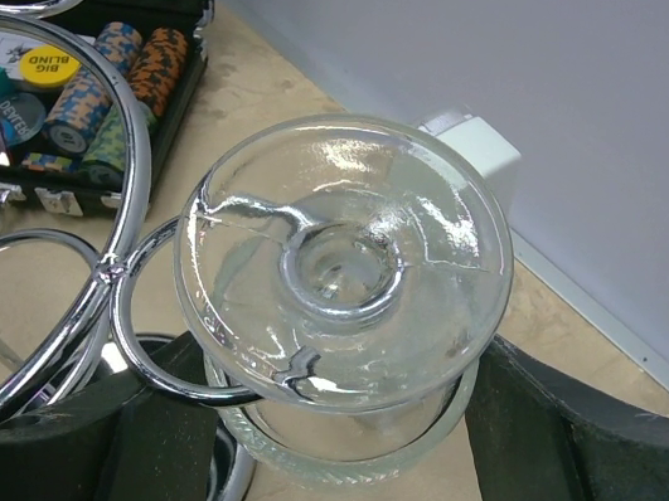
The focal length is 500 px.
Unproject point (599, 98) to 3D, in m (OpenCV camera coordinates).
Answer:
(0.177, -0.101, 0.328)

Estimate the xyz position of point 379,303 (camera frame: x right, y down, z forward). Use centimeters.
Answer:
(0.8, 0.9, 8.5)

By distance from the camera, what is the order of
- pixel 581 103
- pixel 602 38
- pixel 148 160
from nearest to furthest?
pixel 148 160 < pixel 602 38 < pixel 581 103

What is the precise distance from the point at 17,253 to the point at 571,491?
40.7cm

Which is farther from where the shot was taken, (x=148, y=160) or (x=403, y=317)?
(x=148, y=160)

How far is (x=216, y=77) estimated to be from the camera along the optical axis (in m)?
0.503

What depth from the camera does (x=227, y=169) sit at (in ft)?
0.315

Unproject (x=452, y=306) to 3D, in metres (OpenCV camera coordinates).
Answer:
(0.021, 0.010, 0.087)

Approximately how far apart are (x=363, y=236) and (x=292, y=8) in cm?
51.8

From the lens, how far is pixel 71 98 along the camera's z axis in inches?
15.77

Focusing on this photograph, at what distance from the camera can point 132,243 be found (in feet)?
0.356

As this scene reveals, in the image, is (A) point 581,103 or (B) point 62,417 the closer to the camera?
(B) point 62,417

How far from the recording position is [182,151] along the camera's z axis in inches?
17.42

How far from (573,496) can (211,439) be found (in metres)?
0.089

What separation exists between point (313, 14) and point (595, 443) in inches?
21.02

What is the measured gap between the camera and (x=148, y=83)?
16.62 inches

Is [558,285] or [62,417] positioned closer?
[62,417]

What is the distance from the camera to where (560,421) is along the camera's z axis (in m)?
0.076

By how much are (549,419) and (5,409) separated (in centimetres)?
9.6

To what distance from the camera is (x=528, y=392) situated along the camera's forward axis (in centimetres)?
8.9

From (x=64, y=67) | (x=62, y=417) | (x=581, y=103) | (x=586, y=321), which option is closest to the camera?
(x=62, y=417)

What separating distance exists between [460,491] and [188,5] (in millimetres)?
478

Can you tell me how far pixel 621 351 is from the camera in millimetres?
369
